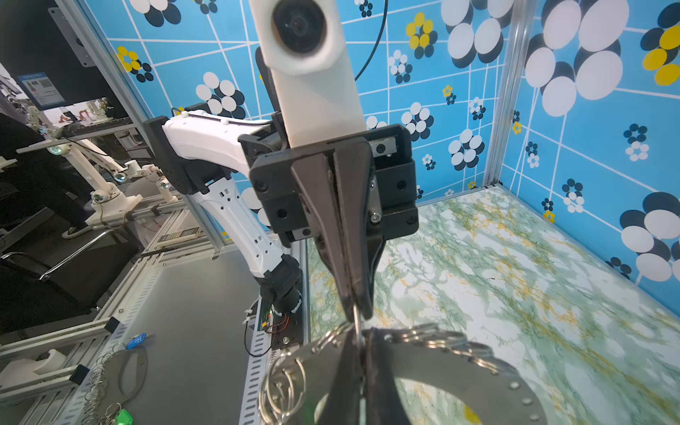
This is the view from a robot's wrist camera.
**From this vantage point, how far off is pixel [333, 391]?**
6.4 cm.

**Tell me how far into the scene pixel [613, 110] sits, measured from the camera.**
52.1 cm.

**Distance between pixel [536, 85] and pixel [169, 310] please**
118.0 cm.

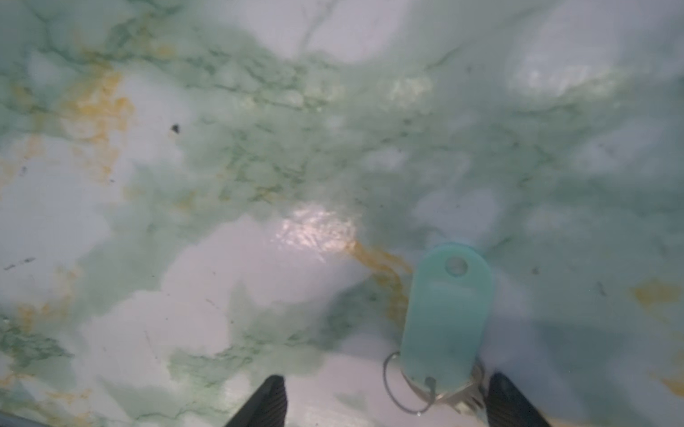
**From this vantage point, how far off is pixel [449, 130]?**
7.0 cm.

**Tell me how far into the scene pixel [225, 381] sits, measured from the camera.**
14.0 cm.

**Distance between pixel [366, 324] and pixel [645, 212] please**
8.0 cm.

